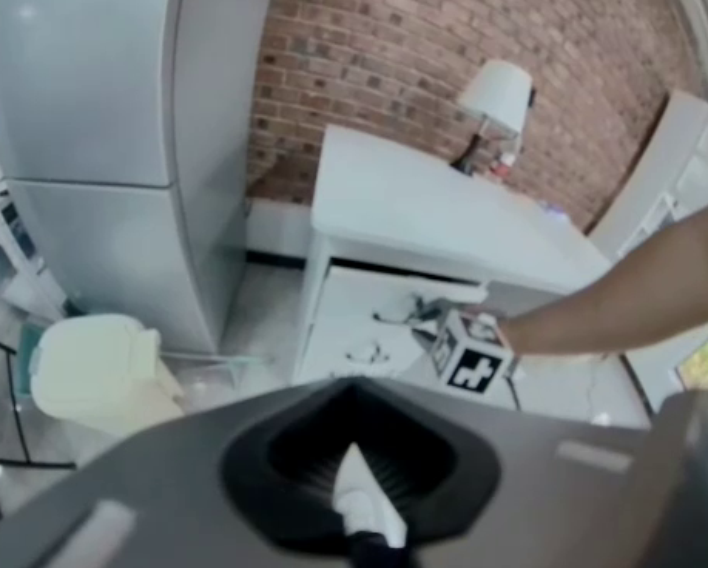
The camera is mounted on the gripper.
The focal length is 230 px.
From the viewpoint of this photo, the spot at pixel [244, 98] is 51.4 cm away.
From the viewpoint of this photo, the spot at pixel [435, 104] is 68.2 cm away.
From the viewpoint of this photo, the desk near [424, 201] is 37.5 cm away.
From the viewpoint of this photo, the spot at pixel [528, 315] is 25.8 cm away.
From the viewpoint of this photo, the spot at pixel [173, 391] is 59.9 cm away.
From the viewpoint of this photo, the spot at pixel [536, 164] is 86.2 cm away.
